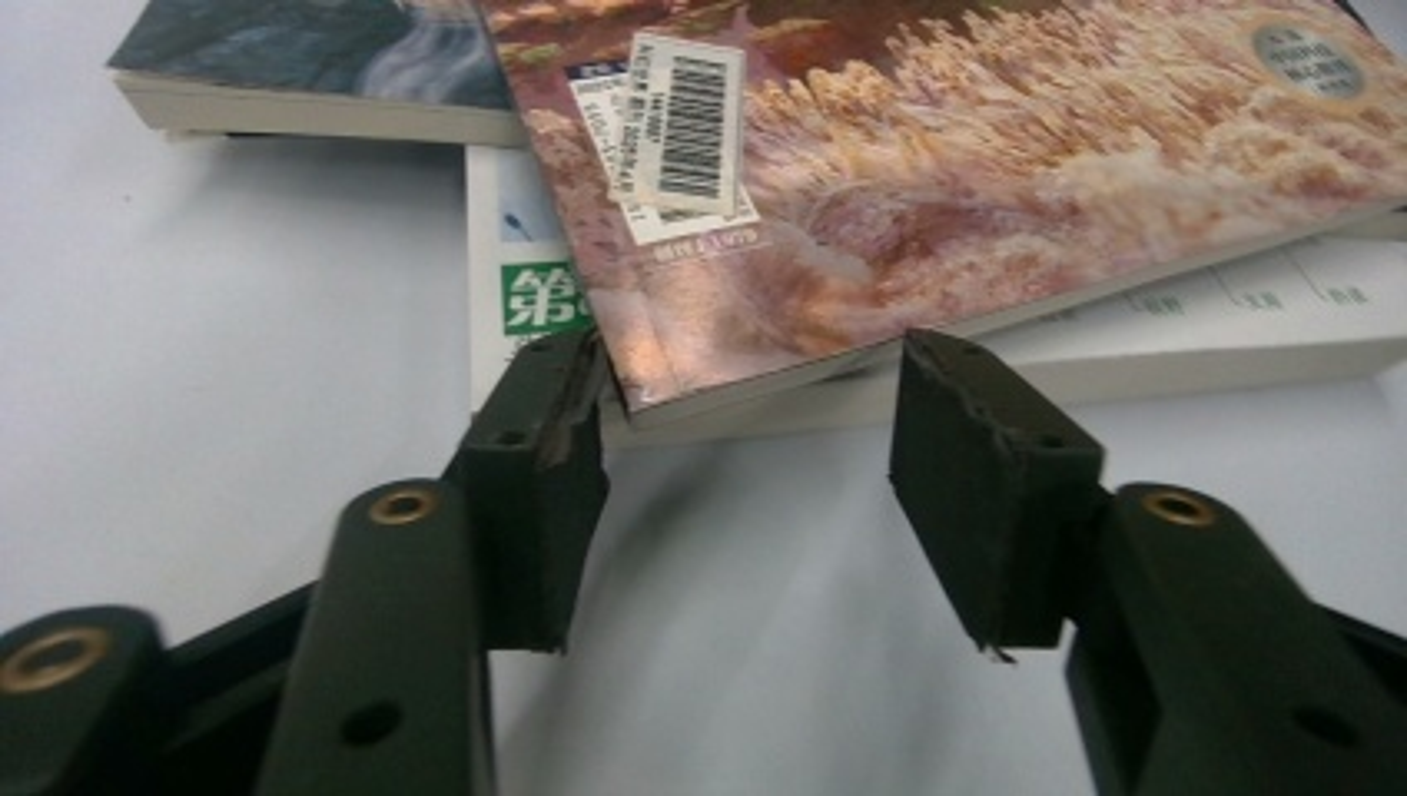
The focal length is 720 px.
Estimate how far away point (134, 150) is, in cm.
13.8
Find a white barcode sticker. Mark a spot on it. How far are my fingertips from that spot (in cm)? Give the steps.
Where the fingertips would meet: pixel (766, 409), depth ≈ 11.2 cm
White barcode sticker: pixel (681, 131), depth ≈ 11.7 cm
Ahead = object depth − fingertip depth = 11.7 − 11.2 = 0.5 cm
Right of the fingertips ≈ -1.3 cm
Down from the fingertips ≈ -4.5 cm
Distance = √(ahead² + right² + down²) = √(0.5² + (-1.3)² + (-4.5)²) = 4.7 cm
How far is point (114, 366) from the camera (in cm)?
11.7
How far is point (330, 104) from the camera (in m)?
0.121
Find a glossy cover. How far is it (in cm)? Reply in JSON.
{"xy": [1017, 154], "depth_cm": 12.5}
